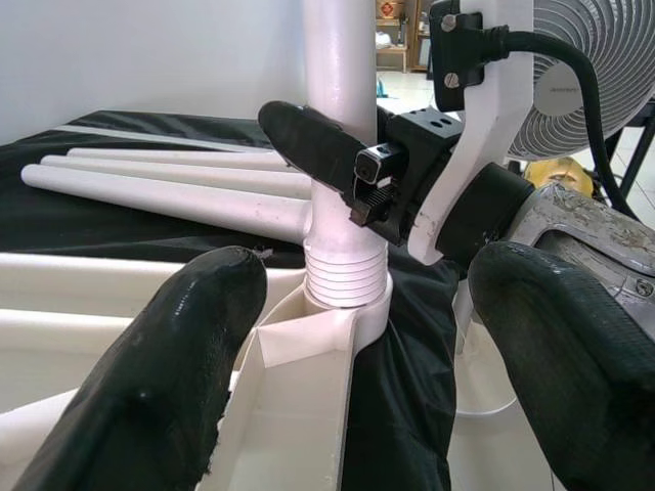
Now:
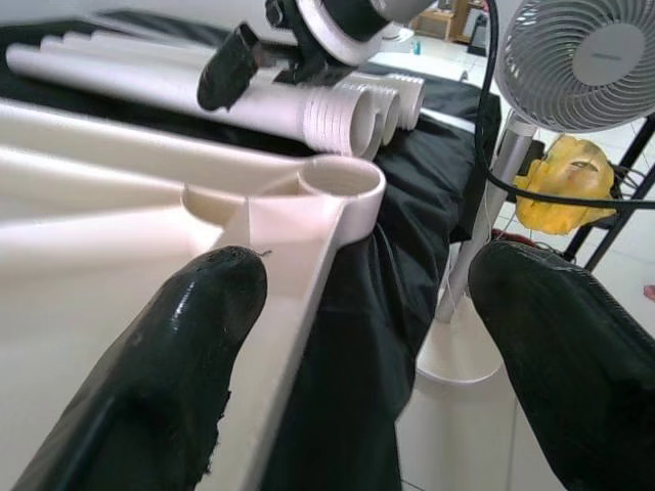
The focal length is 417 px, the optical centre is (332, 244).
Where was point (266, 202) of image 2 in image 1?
[276, 325]
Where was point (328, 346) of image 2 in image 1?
[361, 471]
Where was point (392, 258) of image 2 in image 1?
[404, 352]
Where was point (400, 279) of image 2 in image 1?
[416, 373]
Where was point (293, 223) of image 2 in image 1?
[304, 342]
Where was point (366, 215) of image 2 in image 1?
[372, 314]
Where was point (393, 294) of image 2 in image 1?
[413, 392]
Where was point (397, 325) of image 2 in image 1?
[423, 428]
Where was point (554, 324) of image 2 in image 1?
on the gripper
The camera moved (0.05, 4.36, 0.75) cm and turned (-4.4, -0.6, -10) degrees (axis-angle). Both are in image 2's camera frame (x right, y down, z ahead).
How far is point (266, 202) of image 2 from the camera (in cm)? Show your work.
Match in image 1: (276, 325)
Lens distortion: small
With the camera's turn undone = (276, 325) rotated by (4.4, 0.6, 10) degrees = (271, 282)
Disparity in y = 282 - 202 = 80 px
Pixels from centre = 282 - 244 = 38 px
Depth = (focal length * move down - pixels from centre * move ahead) / disparity = (417 * 4.36 - 38 * 0.75) / 80 = (1818.12 - 28.5) / 80 = 1789.62 / 80 = 22.4 cm
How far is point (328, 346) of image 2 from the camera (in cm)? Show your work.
Match in image 1: (361, 471)
Lens distortion: small
With the camera's turn undone = (361, 471) rotated by (4.4, 0.6, 10) degrees = (329, 433)
Disparity in y = 433 - 346 = 87 px
Pixels from centre = 433 - 244 = 189 px
Depth = (focal length * move down - pixels from centre * move ahead) / disparity = (417 * 4.36 - 189 * 0.75) / 87 = (1818.12 - 141.75) / 87 = 1676.37 / 87 = 19.3 cm
